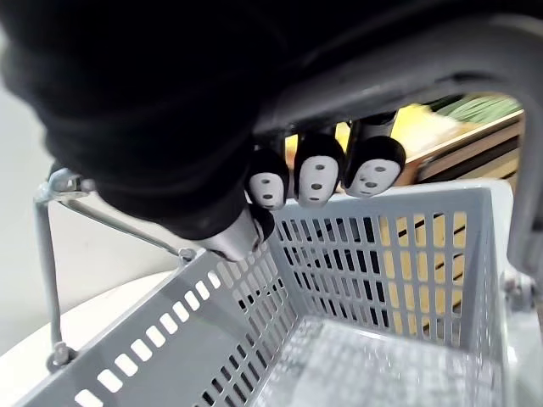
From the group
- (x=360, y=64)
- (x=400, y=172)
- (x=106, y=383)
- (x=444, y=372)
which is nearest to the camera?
(x=360, y=64)

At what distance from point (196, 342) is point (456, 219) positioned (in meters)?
0.26

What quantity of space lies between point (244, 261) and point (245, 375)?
0.421 feet

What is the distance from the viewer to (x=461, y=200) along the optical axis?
0.659 ft

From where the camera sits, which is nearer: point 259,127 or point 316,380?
point 259,127

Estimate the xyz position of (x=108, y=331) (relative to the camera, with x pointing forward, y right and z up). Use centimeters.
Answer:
(20.2, -12.6, -9.4)

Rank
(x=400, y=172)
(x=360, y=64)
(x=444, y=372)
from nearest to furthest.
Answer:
(x=360, y=64) < (x=400, y=172) < (x=444, y=372)

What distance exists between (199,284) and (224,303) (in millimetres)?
39

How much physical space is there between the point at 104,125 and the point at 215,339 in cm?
26.1

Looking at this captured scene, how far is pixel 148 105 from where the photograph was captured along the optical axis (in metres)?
0.05

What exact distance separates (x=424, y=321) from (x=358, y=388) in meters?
0.11

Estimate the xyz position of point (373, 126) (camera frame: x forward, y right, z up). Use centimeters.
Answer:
(9.2, 3.9, 3.1)

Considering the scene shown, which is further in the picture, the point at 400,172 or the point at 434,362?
the point at 434,362

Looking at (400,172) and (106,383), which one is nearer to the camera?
(400,172)

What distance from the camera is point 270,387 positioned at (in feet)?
1.00

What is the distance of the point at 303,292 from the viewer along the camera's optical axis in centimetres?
35.1

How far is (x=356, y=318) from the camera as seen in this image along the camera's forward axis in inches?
12.65

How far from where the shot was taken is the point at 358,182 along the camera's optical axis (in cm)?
10.0

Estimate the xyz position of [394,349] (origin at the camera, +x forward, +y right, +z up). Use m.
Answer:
(0.287, 0.143, -0.154)

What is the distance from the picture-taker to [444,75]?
46 millimetres

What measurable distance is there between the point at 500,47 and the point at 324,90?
0.097 feet

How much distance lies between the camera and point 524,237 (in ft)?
0.24

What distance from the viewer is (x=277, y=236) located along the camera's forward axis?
12.83 inches
